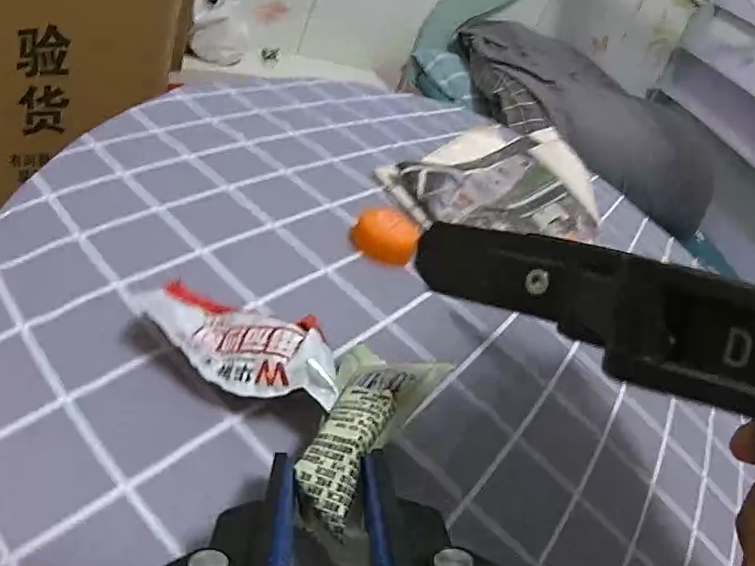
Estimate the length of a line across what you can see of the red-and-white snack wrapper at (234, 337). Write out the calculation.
Physical span: about 2.4 cm
Edge pixels: (221, 388), (242, 311)
Span in pixels = sqrt((242 - 221)^2 + (388 - 311)^2) = 80 px
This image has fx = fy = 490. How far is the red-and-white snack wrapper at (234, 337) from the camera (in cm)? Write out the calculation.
Distance = focal length * physical span / span in pixels = 490 * 2.4 / 80 = 14.7 cm
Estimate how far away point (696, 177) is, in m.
1.167
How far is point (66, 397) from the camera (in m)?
0.130
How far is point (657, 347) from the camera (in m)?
0.064
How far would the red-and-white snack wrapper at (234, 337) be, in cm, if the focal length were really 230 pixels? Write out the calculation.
Distance = focal length * physical span / span in pixels = 230 * 2.4 / 80 = 6.9 cm
